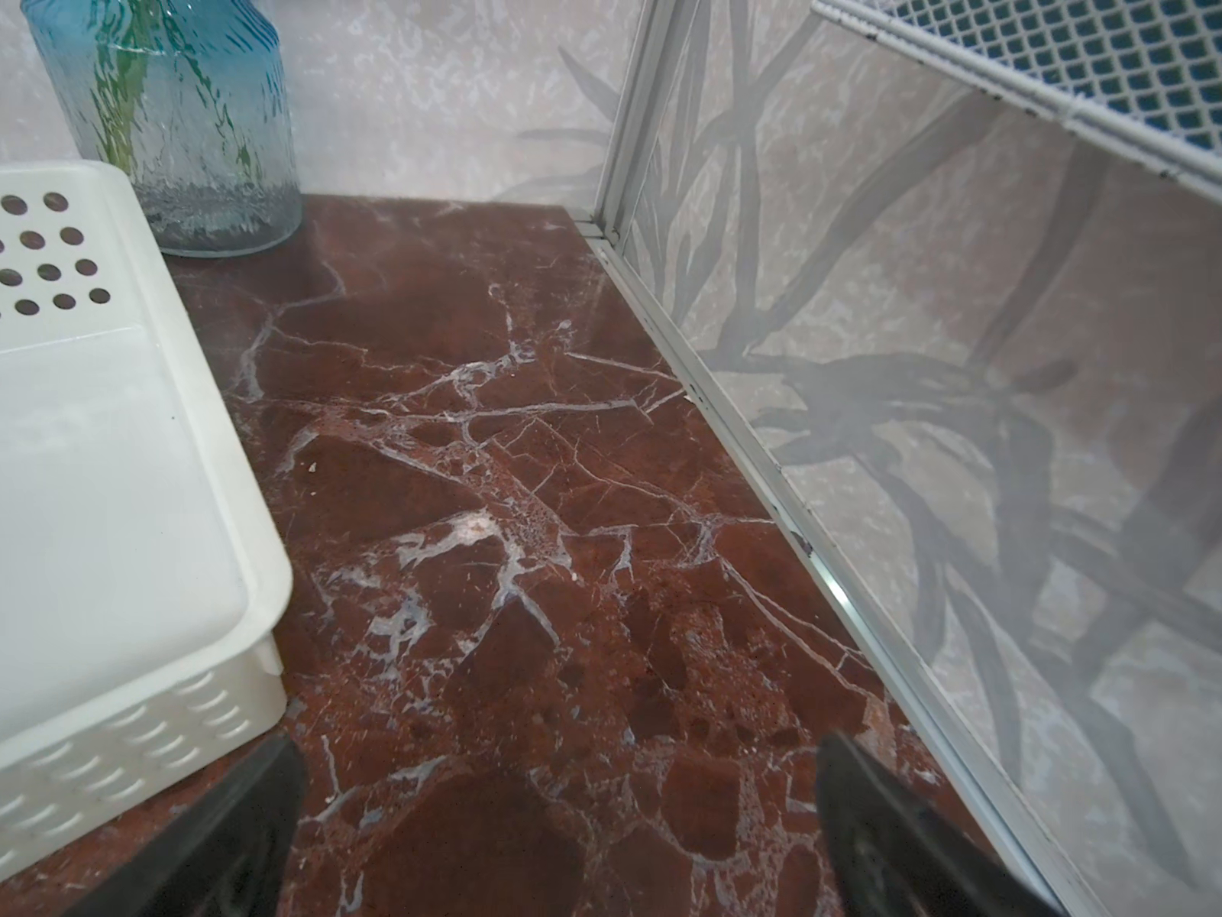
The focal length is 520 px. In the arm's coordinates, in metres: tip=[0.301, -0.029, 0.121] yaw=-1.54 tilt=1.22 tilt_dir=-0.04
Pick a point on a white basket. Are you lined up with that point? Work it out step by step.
White basket: at (64, 571)
Where the gripper would land if it went straight down: (497, 860)
Offset right in the picture ≈ -0.179 m
Offset up in the picture ≈ 0.081 m
Picture right, in the arm's axes = (cos(yaw), sin(yaw)) = (cos(-1.54), sin(-1.54)) = (0.031, -1.000)
Picture up, in the arm's axes = (-sin(yaw), cos(yaw)) = (1.000, 0.031)
Move = offset right * picture right + offset up * picture up = -0.179 * (0.031, -1.000) + 0.081 * (1.000, 0.031) = (0.075, 0.182) m
Goal = tip + move = (0.301, -0.029) + (0.075, 0.182) = (0.376, 0.153) m
Length of the move = sqrt(0.075^2 + 0.182^2) = 0.197 m
Lined up (within 0.02 m)? 0.197 >= 0.02, so no
